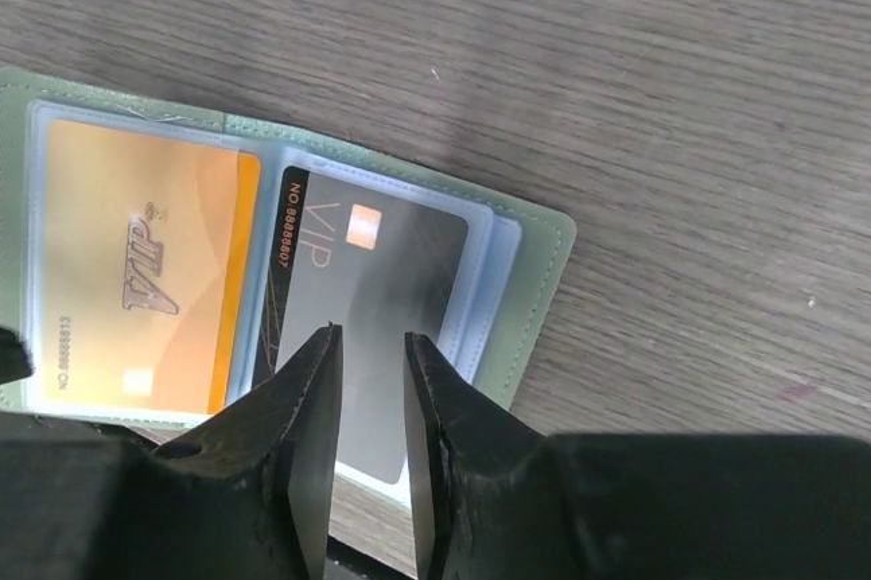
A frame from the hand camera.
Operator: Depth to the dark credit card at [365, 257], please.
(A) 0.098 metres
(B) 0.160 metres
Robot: (B)
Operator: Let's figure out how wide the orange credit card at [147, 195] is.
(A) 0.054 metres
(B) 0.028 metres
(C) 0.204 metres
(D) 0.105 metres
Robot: (A)
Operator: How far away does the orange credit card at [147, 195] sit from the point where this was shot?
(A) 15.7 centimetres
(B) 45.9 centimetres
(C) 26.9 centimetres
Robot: (A)
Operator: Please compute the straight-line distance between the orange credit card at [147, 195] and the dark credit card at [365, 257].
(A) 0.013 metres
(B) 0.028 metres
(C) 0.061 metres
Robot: (C)
